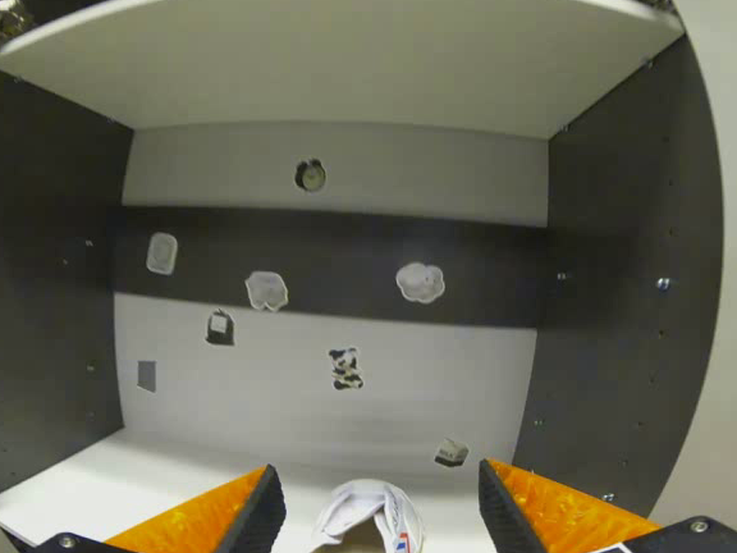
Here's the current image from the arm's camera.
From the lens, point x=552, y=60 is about 0.229 m away.
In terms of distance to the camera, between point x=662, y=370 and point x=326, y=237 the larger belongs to point x=326, y=237.
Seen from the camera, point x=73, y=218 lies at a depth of 0.349 m.
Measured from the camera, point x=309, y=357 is 0.429 m away.
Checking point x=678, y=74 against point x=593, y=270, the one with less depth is point x=678, y=74.
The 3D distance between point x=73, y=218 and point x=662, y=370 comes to 0.531 m.
